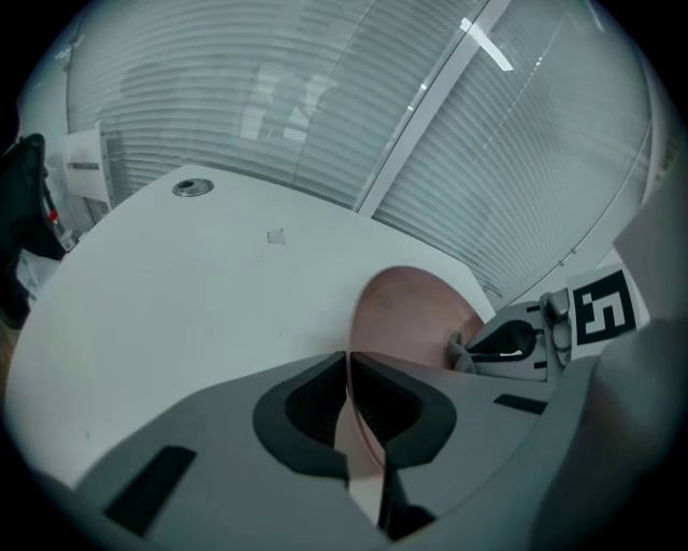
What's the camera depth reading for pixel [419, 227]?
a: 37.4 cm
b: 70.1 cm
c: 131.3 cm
a
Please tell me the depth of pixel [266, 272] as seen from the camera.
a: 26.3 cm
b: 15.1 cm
b
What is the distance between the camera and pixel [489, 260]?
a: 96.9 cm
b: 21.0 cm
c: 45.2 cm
c
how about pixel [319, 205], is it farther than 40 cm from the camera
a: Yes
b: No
b
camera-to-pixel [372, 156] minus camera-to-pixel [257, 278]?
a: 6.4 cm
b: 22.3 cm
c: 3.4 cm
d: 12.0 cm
d
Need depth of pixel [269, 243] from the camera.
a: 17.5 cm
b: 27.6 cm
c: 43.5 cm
a
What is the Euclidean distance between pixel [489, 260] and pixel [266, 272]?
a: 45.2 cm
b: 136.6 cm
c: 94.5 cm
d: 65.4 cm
d
